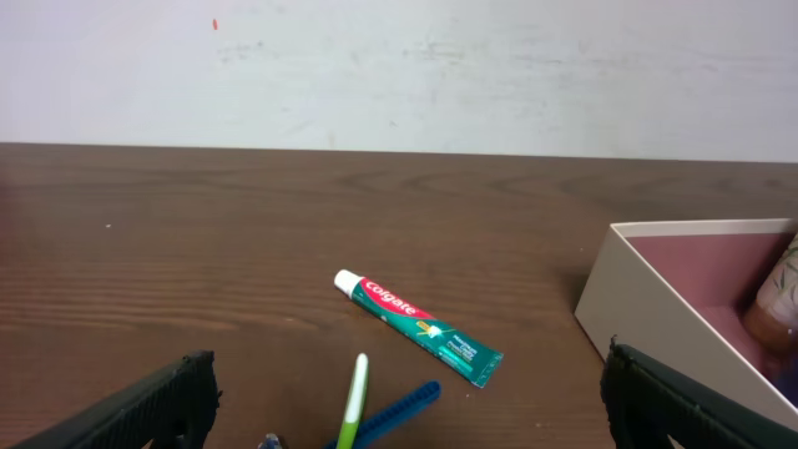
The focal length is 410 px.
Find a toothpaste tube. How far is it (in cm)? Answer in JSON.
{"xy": [453, 347], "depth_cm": 28.9}
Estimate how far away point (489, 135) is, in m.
0.601
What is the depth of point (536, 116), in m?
0.589
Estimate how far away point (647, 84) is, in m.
0.571
